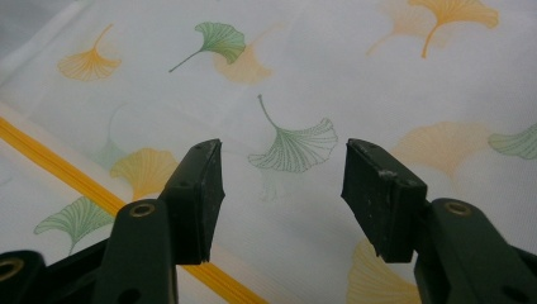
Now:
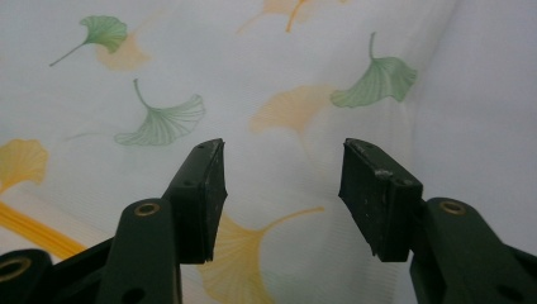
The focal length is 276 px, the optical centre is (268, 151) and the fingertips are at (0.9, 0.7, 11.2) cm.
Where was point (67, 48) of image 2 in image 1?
[185, 55]
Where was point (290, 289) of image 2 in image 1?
out of view
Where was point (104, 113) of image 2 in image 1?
[230, 129]
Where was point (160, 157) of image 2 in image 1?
[297, 186]
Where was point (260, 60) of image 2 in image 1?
[394, 87]
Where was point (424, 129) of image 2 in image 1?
out of view
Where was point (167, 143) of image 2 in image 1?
[302, 171]
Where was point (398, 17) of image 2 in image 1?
out of view
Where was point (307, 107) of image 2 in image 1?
[458, 148]
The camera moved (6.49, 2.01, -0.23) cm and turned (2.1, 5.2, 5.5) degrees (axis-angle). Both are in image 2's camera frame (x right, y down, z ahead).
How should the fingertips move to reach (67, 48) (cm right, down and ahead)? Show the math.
Same point in image 1: (185, 55)
Lens distortion: small
Corrected for the turn = (185, 55) rotated by (-2.1, -5.2, -5.5) degrees = (149, 73)
Disparity in x = 149 - 67 = 82 px
Pixels from centre = 149 - 268 = -119 px
Depth = (focal length × move right - pixels from centre × move ahead) / disparity = (276 × 6.49 - (-119) × (-0.23)) / 82 = (1791.24 - 27.37) / 82 = 1763.87 / 82 = 21.5 cm
Right of the camera ≈ -15.8 cm
Down from the camera ≈ -8.1 cm
From the fingertips = (right, down, depth) - fingertips = (-15.8, -8.1, 21.5) - (0.9, 0.7, 11.2) = (-16.7, -8.8, 10.3) cm
Would closing now pinch that exact spot? no
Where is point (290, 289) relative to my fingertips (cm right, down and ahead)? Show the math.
Same point in image 1: out of view, so can't triangulate
Depth by eye ≈ 12.0 cm
Right of the camera = (x - centre x) × depth / focal length = (290 - 268) × 12.0 / 276 = 1.0 cm
Down from the camera = (y - centre y) × depth / focal length = (289 - 151) × 12.0 / 276 = 6.0 cm
From the fingertips = (right, down, depth) - fingertips = (1.0, 6.0, 12.0) - (0.9, 0.7, 11.2) = (0.1, 5.3, 0.8) cm
Would closing now pinch that exact spot? no
